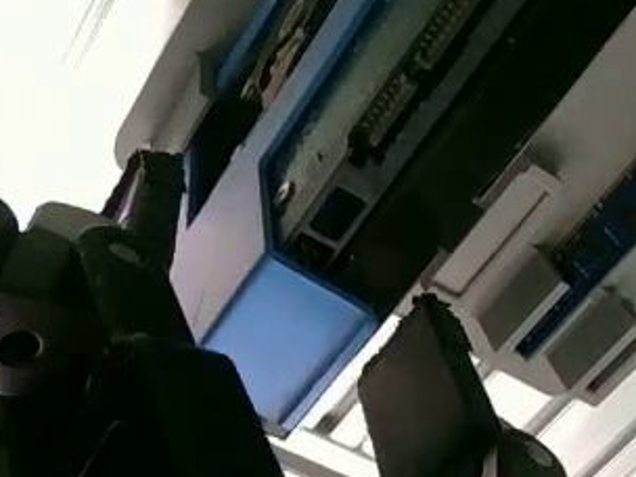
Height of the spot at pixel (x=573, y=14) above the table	156 mm.
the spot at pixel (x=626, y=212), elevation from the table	22 mm.
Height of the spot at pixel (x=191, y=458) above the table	211 mm.
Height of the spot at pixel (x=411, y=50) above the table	151 mm.
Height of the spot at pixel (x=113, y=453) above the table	203 mm.
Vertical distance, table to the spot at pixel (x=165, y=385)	201 mm.
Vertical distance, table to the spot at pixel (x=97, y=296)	182 mm.
